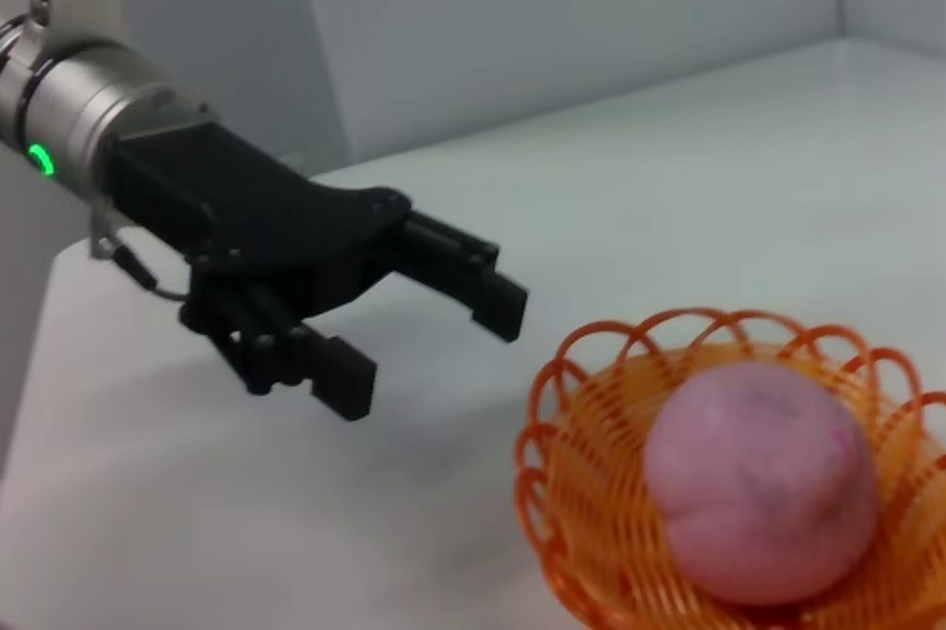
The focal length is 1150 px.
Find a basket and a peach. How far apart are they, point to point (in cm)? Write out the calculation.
Basket: at (591, 478), depth ≈ 35.7 cm
Peach: at (758, 482), depth ≈ 29.8 cm
Offset across the image ≈ 4.5 cm
Depth offset = 35.7 - 29.8 = 5.9 cm
Total distance = √(offset across the image² + depth offset²) = √(4.5² + 5.9²) = 7.4 cm
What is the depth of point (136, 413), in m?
0.502
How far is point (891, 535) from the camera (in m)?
0.321
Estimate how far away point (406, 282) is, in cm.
58.8
